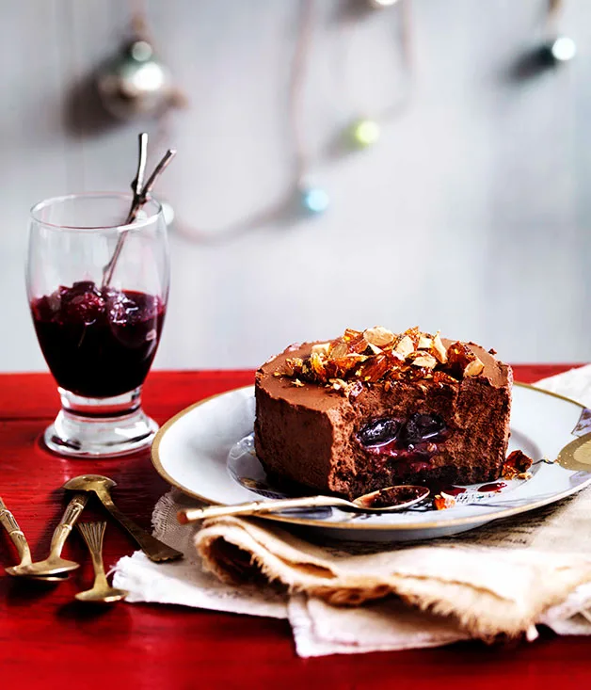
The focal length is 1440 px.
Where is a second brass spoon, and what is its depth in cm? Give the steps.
Position in the image: (55, 546)
Edge pixels: (36, 575), (86, 496)
Span in the image = √((86 − 36)² + (575 − 496)²) = 93 px
Real span ≈ 3.5 cm
Distance from the camera = focal length × real span ÷ span in the image = 1440 × 3.5 ÷ 93 = 54.2 cm
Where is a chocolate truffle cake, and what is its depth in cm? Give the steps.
Position in the image: (383, 411)
Edge pixels: (257, 417), (509, 408)
Span in the image = √((509 − 257)² + (417 − 408)²) = 252 px
Real span ≈ 10.4 cm
Distance from the camera = focal length × real span ÷ span in the image = 1440 × 10.4 ÷ 252 = 59.4 cm
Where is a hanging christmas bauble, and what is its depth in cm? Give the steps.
Position in the image: (135, 82)
Edge pixels: (125, 119), (146, 40)
Span in the image = √((146 − 125)² + (119 − 40)²) = 82 px
Real span ≈ 6.0 cm
Distance from the camera = focal length × real span ÷ span in the image = 1440 × 6.0 ÷ 82 = 105.4 cm
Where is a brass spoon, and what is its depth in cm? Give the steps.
Position in the image: (311, 502)
Edge pixels: (177, 515), (427, 494)
Span in the image = √((427 − 177)² + (515 − 494)²) = 251 px
Real span ≈ 9.9 cm
Distance from the camera = focal length × real span ÷ span in the image = 1440 × 9.9 ÷ 251 = 56.8 cm
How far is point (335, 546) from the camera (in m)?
0.54
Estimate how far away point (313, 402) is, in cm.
57.6
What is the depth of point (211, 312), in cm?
118.0
